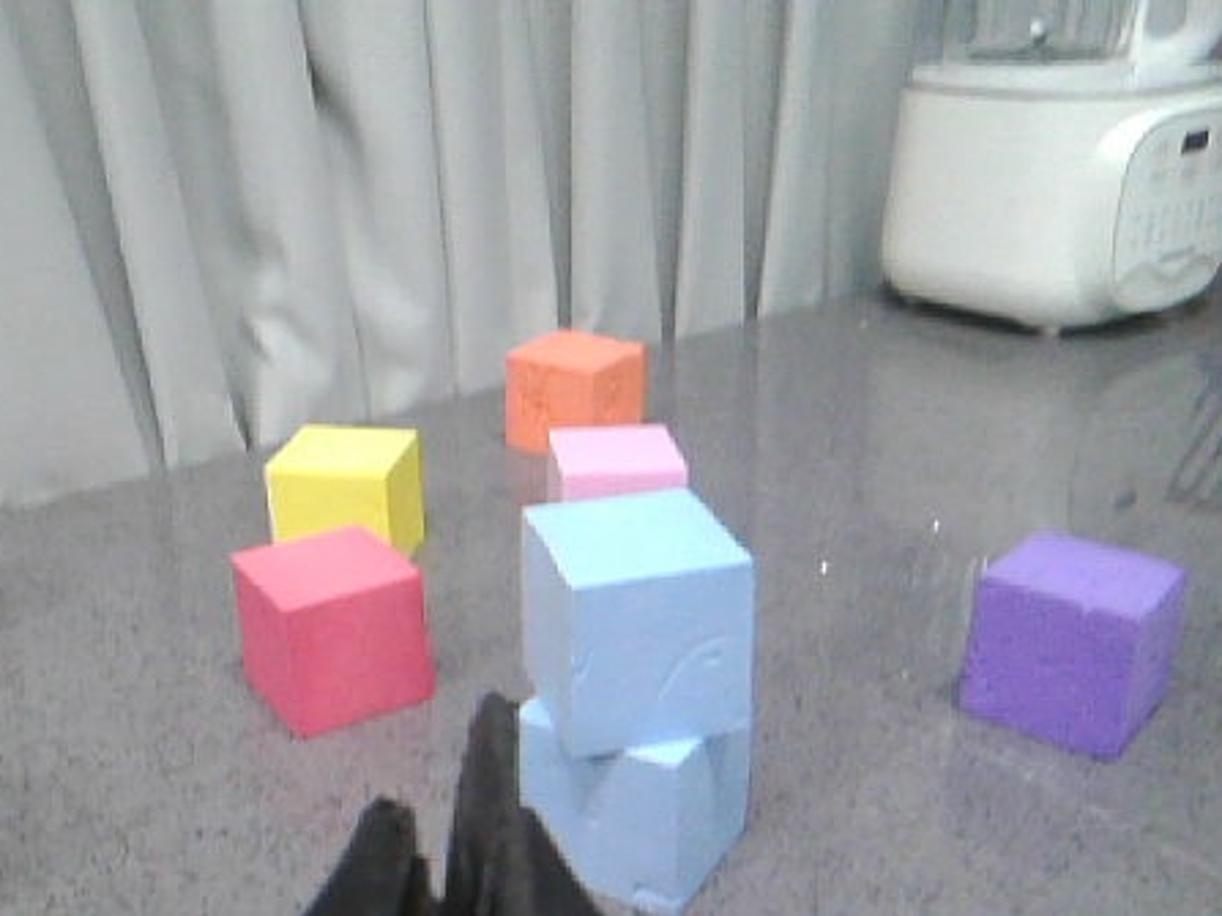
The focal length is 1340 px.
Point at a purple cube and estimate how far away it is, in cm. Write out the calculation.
Location: (1078, 616)
Edge pixels: (975, 619), (1171, 668)
Size in the image = √((1171 - 975)² + (668 - 619)²) = 202 px
Real size ≈ 7.9 cm
Depth = focal length · real size / size in the image = 1340 · 7.9 / 202 = 52.4 cm
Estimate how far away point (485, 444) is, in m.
0.838
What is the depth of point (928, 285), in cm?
102.2
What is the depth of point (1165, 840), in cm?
46.3
